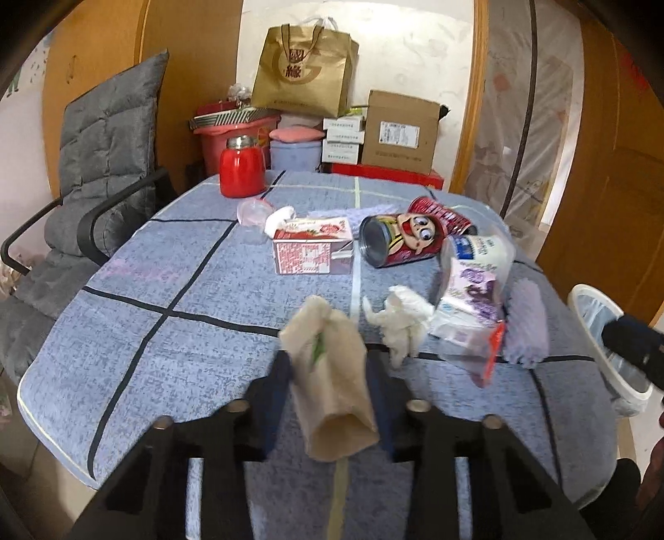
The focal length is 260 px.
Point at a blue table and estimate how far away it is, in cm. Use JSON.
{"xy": [165, 353], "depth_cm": 15.4}
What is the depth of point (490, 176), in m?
1.061
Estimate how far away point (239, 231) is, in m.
0.290
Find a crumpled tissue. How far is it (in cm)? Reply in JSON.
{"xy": [400, 318], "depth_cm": 15.9}
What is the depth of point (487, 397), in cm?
14.2
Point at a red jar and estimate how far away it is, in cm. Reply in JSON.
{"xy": [242, 166], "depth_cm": 36.3}
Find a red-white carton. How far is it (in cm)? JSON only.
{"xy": [311, 251], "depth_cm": 22.2}
